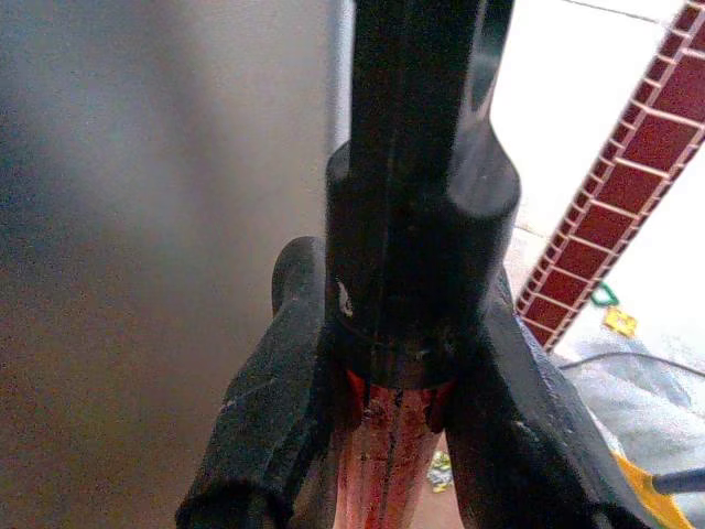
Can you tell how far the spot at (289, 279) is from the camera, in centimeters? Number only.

9.3

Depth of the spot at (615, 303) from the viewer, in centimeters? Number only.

104.2

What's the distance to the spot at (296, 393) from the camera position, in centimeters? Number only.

6.0

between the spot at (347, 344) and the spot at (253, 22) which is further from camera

spot at (253, 22)

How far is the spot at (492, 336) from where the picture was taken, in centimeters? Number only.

6.6

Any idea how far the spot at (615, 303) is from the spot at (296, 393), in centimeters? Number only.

117.1

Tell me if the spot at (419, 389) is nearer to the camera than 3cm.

no

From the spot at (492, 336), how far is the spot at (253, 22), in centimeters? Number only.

32.4

